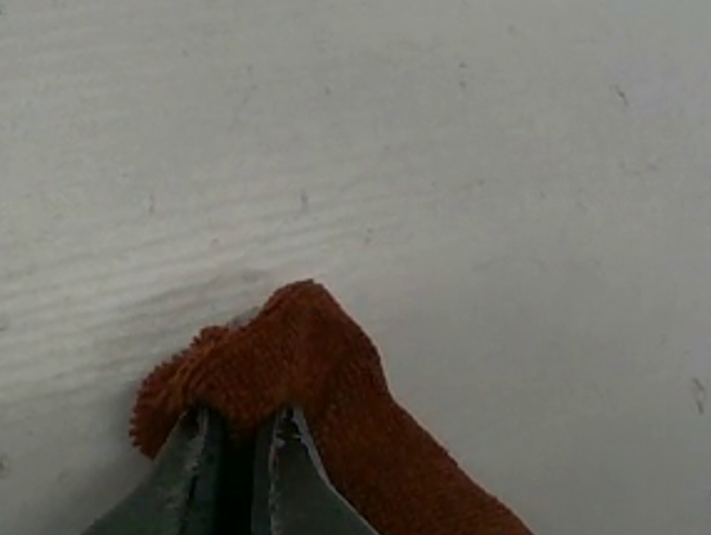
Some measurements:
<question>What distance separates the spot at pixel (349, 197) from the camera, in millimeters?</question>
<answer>Approximately 181 mm.</answer>
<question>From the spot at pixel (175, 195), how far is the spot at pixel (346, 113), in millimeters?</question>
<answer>They're about 38 mm apart.</answer>
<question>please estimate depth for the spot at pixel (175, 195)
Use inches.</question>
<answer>That's 6.6 in.</answer>
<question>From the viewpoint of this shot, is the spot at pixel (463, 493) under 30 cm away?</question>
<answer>yes</answer>
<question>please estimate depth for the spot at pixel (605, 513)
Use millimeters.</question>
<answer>Close to 191 mm.</answer>
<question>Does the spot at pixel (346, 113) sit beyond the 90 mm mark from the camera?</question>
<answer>yes</answer>
